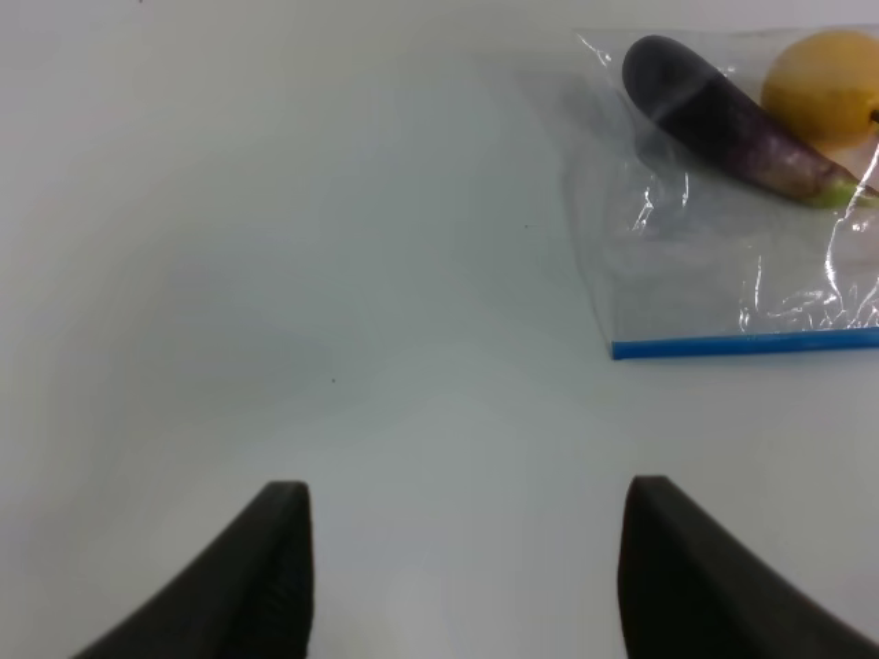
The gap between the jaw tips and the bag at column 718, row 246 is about 35 cm.
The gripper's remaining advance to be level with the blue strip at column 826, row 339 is 26 cm.
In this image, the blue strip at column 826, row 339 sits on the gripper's right.
